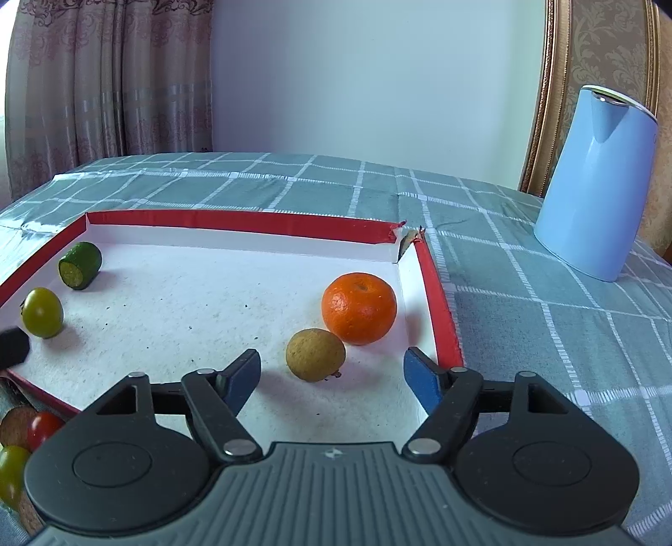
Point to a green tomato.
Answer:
[42, 313]

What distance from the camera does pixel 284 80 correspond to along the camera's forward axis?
3.213 ft

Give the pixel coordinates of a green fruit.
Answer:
(13, 473)

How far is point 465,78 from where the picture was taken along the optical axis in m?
0.761

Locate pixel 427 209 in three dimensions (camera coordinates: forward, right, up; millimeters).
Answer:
(378, 120, 89)

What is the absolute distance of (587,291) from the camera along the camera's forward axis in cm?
25.8

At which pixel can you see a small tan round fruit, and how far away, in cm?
(315, 355), 15.1 cm

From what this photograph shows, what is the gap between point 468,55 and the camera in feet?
2.346

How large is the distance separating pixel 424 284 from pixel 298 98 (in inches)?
41.45

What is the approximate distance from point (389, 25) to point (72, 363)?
1.118 m

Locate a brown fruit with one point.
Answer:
(15, 424)

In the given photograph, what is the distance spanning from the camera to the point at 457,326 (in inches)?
8.09

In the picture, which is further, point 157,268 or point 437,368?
point 157,268

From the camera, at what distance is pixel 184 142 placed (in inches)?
44.10

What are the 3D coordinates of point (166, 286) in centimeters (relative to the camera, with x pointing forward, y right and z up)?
(21.3, -12.4, -0.5)

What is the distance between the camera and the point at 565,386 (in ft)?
0.523

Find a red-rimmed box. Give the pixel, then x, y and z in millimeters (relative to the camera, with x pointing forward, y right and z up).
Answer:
[235, 220], at (252, -81, 50)

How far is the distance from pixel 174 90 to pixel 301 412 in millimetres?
1298

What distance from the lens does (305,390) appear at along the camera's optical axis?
0.156m

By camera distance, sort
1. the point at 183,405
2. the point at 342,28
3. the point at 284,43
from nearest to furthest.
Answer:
the point at 183,405 < the point at 342,28 < the point at 284,43

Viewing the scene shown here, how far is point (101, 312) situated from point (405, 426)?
212 mm

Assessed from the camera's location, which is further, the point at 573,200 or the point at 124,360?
the point at 573,200

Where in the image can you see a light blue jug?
(601, 185)
